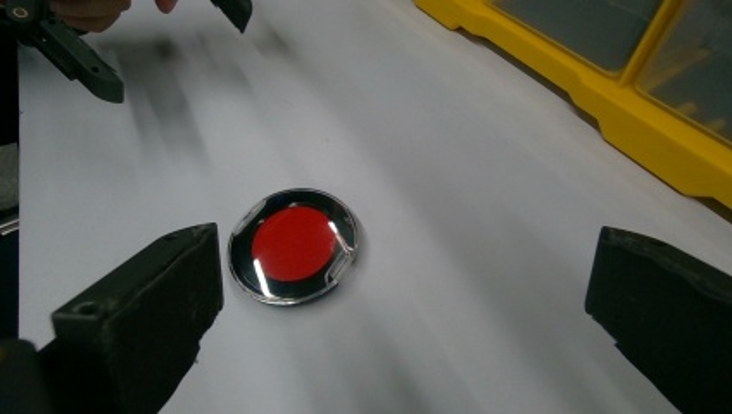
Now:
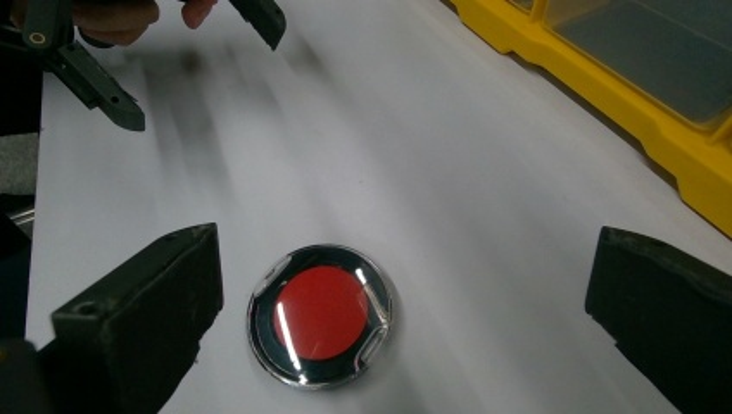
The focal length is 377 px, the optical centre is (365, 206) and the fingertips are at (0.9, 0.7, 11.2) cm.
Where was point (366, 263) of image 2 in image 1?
[334, 202]
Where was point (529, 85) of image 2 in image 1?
[475, 55]
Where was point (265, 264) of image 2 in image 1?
[242, 209]
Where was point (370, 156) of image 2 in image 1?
[335, 119]
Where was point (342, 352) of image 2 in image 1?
[312, 274]
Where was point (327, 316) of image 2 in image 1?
[299, 246]
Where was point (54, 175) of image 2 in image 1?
[36, 154]
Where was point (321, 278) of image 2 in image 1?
[294, 216]
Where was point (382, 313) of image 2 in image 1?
[348, 241]
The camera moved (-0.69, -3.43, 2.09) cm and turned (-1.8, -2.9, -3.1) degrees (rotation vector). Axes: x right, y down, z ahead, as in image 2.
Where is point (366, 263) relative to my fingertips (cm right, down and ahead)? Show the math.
Match in image 1: (334, 202)
Lens distortion: small
Without the rotation = (334, 202) rotated by (1.8, 2.9, 3.1) degrees = (354, 189)
Disparity in y = 189 - 263 = -74 px
Pixels from centre = 189 - 206 = -17 px
Depth = (focal length * move down - pixels from centre * move ahead) / disparity = (377 * (-3.43) - (-17) * 2.09) / (-74) = (-1293.11 - (-35.53)) / (-74) = -1257.58 / (-74) = 17.0 cm
Right of the camera = (x - centre x) * depth / focal length = (366 - 365) * 17.0 / 377 = 0.0 cm
Down from the camera = (y - centre y) * depth / focal length = (263 - 206) * 17.0 / 377 = 2.6 cm
Offset = (right, down, depth) - fingertips = (0.0, 2.6, 17.0) - (0.9, 0.7, 11.2) = (-0.9, 1.9, 5.8) cm
If I closed now, would that point be between the fingertips? no
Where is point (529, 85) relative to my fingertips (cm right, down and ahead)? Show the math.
Match in image 1: (475, 55)
Lens distortion: small
Without the rotation = (475, 55) rotated by (1.8, 2.9, 3.1) degrees = (506, 45)
Disparity in y = 45 - 85 = -40 px
Pixels from centre = 45 - 206 = -161 px
Depth = (focal length * move down - pixels from centre * move ahead) / disparity = (377 * (-3.43) - (-161) * 2.09) / (-40) = (-1293.11 - (-336.49)) / (-40) = -956.62 / (-40) = 23.9 cm
Right of the camera ~ 10.5 cm
Down from the camera ~ -7.8 cm
Offset = (right, down, depth) - fingertips = (10.5, -7.8, 23.9) - (0.9, 0.7, 11.2) = (9.6, -8.5, 12.7) cm
If I closed now, would that point be between the fingertips? no
